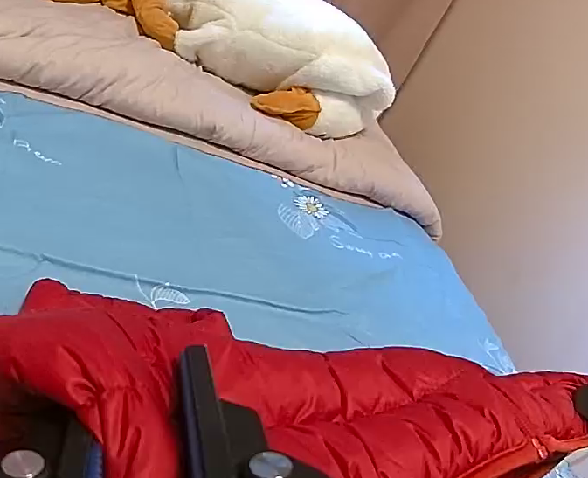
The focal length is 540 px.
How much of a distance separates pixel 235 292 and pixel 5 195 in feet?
0.891

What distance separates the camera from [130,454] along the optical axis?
0.267 ft

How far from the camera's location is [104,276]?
490 millimetres

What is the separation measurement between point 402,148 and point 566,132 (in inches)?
24.26

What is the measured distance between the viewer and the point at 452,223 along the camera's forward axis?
1568mm

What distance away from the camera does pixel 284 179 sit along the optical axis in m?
0.915

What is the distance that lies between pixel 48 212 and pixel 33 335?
472mm

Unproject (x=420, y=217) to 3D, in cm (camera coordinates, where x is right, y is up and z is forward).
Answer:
(27.0, 4.4, 111.5)

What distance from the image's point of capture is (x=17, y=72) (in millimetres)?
651

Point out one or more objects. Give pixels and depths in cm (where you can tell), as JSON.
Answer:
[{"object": "white plush goose", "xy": [284, 39], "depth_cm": 92.5}, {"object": "red puffer jacket", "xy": [327, 398]}]

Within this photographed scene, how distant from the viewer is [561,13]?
52.78 inches

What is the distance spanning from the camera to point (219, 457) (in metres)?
0.081

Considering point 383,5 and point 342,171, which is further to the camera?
point 383,5

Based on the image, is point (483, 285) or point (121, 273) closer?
point (121, 273)

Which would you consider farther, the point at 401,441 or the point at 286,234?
the point at 286,234

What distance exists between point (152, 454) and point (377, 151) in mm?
1075

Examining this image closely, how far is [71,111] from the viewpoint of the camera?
0.690 meters

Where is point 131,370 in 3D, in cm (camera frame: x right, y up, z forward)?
(-3.0, -2.5, 9.5)
